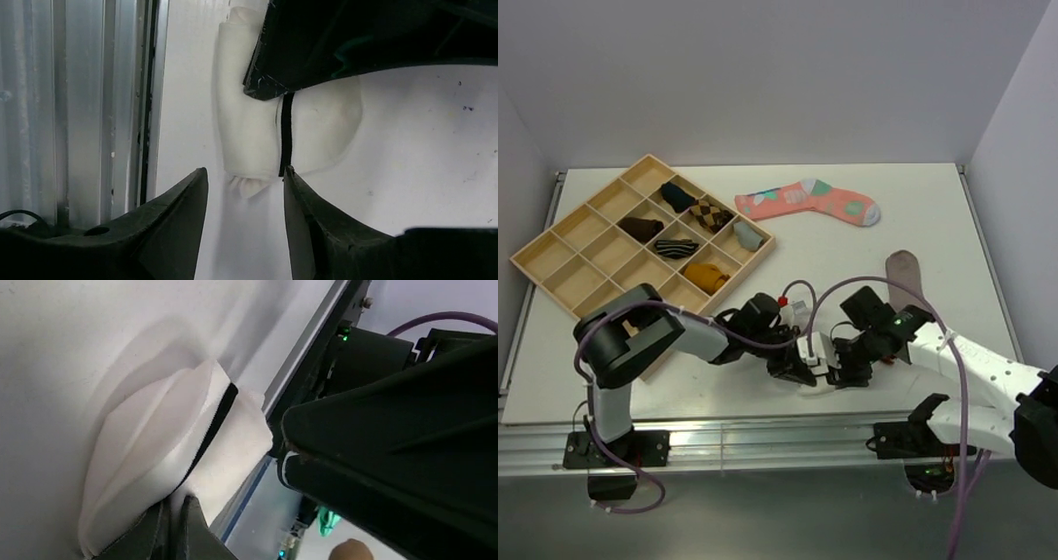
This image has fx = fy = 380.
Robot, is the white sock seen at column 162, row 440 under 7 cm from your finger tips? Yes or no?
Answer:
Yes.
